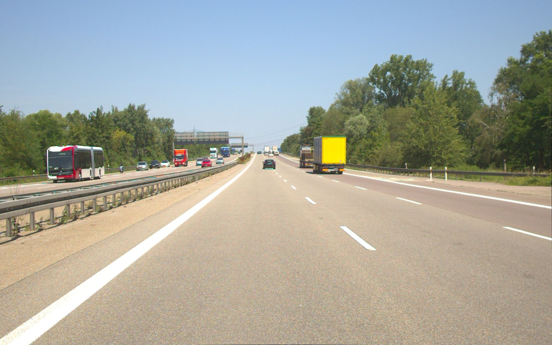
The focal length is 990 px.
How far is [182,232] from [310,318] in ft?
37.7

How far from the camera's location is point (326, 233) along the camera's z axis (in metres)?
20.4

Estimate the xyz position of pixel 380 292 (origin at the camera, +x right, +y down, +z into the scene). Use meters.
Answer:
(1.25, 1.43, 11.52)

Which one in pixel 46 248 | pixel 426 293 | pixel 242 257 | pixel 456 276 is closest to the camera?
pixel 426 293

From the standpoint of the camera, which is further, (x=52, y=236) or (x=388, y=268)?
(x=52, y=236)

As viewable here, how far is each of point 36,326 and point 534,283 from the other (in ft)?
21.1

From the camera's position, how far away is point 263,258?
15.3 meters

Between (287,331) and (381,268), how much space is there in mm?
5347

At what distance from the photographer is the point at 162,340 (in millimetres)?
8304

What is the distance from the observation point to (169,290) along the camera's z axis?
38.0ft

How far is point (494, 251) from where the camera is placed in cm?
1696

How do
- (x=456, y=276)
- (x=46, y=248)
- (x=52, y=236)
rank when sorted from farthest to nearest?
(x=52, y=236) > (x=46, y=248) > (x=456, y=276)

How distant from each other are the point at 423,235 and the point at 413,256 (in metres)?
4.84

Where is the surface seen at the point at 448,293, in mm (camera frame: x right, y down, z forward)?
(2025, 1434, 11448)

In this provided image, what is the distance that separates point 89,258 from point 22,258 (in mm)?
1026

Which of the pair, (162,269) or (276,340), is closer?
(276,340)

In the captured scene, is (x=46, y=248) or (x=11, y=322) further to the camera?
(x=46, y=248)

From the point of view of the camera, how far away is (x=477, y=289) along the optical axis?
1185 centimetres

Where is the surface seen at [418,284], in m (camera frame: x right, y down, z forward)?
(1.79, 1.42, 12.24)

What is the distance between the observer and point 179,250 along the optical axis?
1666 centimetres

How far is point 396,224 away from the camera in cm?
2383

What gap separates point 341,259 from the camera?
49.7 ft

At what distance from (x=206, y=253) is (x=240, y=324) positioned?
22.6 feet
